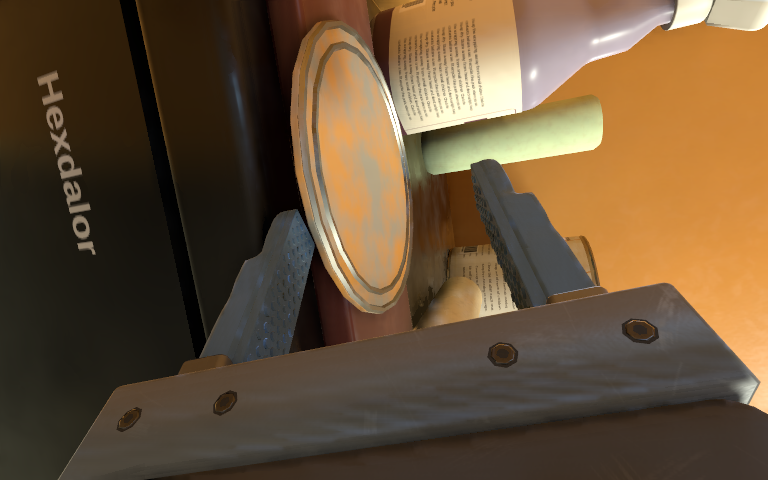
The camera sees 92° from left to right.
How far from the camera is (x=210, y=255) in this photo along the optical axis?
0.538 feet

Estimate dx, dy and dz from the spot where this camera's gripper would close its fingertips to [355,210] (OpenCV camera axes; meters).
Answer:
(-0.016, -0.001, 0.036)

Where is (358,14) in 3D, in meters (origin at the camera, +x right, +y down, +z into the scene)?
(-0.016, -0.143, 0.237)

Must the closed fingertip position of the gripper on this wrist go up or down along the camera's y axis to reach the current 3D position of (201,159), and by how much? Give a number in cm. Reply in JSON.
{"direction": "up", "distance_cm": 2.0}

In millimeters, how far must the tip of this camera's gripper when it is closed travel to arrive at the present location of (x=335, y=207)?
27

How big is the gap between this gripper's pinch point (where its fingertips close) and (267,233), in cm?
5.2

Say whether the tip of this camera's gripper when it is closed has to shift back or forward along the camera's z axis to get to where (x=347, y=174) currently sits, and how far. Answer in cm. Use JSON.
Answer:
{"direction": "forward", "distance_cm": 3.1}

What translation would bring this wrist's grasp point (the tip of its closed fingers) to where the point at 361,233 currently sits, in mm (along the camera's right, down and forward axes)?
(-13, 10, 41)

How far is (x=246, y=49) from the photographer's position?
0.507ft

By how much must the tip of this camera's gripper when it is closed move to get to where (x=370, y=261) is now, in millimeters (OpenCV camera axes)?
(-9, 25, 49)

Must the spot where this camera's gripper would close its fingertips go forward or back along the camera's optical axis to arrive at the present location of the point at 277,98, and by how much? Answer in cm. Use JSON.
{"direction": "forward", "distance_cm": 1.9}

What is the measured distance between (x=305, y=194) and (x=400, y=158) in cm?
14.8

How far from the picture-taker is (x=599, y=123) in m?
0.401

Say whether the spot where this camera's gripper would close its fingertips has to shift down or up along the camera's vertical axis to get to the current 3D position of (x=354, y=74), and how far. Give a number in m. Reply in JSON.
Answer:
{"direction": "up", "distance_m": 0.079}

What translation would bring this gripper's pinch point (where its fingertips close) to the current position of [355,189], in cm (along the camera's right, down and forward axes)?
(-1.6, -1.2, 3.9)

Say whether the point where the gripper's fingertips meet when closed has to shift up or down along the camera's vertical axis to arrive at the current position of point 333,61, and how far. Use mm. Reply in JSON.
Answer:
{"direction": "up", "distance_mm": 74}

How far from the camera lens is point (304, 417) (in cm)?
6.2

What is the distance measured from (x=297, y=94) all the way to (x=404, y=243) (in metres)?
0.144

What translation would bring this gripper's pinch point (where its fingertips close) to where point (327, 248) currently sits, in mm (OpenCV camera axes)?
(-25, 17, 2)

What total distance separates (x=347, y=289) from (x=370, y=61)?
5.97 inches
